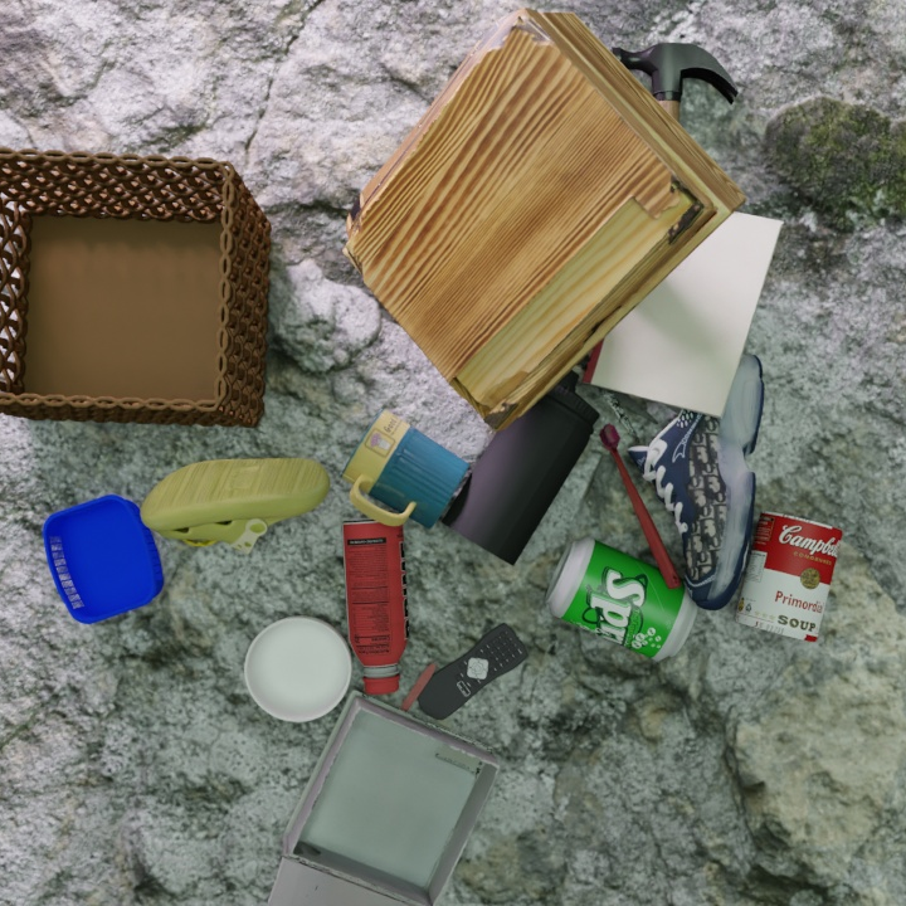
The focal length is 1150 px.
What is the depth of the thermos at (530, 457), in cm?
117.1
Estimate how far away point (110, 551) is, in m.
1.12
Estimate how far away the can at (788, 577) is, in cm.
118.4
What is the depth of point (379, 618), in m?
1.14
